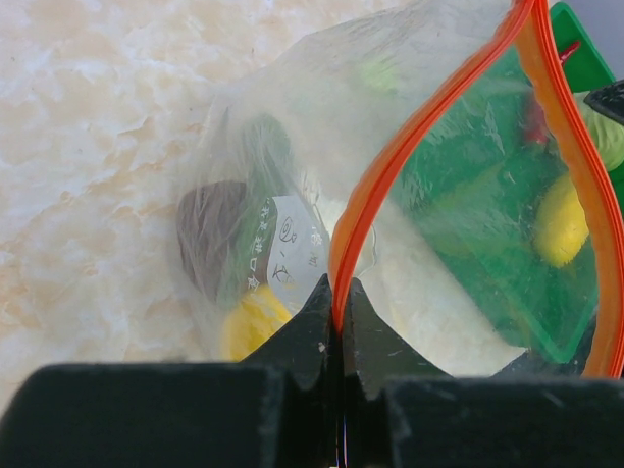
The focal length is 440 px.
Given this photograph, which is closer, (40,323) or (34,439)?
(34,439)

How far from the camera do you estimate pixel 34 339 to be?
0.911ft

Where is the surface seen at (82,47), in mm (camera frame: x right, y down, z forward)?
(-165, -135, 325)

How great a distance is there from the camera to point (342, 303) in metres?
0.113

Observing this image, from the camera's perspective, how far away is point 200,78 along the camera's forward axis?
0.360 metres

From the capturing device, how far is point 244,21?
0.388 m

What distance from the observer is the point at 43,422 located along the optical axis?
0.108ft

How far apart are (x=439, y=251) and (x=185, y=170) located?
247 millimetres

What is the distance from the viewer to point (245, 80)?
1.235ft

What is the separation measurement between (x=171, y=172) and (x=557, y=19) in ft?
1.664

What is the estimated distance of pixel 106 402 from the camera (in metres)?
0.034

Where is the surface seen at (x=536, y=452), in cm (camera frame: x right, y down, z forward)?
(1.5, 1.5, 2.9)

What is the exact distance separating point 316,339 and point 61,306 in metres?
0.254

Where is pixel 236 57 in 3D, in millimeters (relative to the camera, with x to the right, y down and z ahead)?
(-64, -150, 378)

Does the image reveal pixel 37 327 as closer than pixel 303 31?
Yes

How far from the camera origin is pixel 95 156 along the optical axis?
314 mm

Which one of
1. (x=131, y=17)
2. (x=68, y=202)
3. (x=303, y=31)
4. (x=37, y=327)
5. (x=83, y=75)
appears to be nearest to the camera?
(x=37, y=327)

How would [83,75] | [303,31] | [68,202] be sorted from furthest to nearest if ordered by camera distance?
[303,31]
[83,75]
[68,202]

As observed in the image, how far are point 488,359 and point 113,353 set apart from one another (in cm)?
33.7

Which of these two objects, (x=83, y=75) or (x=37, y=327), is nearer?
(x=37, y=327)

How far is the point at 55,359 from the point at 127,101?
0.184 m

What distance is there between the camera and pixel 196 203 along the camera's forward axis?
33.2 cm

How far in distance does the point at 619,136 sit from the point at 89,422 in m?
0.590
